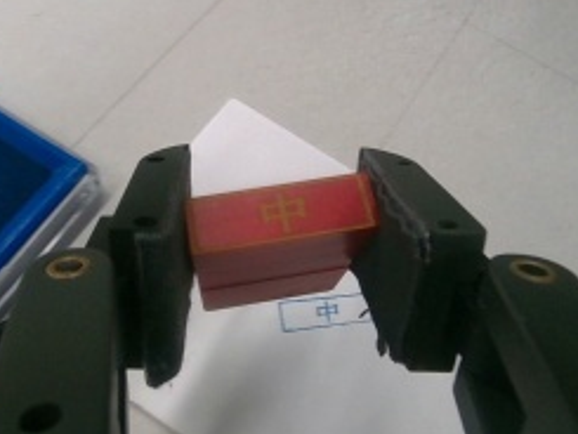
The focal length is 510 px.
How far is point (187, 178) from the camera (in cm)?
10.3
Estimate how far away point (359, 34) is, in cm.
21.7
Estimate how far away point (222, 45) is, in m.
0.208
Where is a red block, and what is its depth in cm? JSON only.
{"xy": [277, 237], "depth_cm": 9.4}
